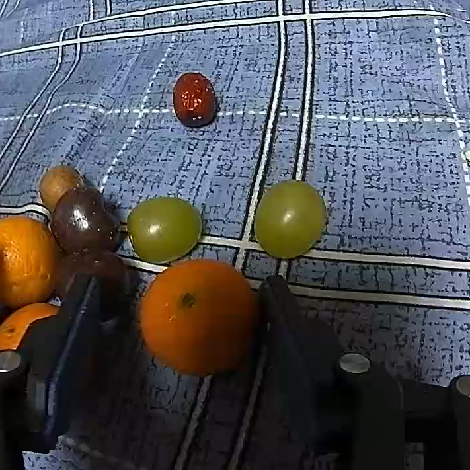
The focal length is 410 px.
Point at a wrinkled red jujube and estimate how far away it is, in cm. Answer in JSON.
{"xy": [194, 99], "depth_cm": 18.5}
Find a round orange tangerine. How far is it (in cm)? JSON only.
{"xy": [197, 314], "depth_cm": 10.5}
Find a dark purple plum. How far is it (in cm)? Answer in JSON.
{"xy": [85, 221], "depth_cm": 14.9}
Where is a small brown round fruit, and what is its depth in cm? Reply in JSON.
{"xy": [59, 185], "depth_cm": 16.7}
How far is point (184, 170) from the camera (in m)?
0.18
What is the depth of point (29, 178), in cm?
19.9
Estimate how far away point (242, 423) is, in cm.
10.5
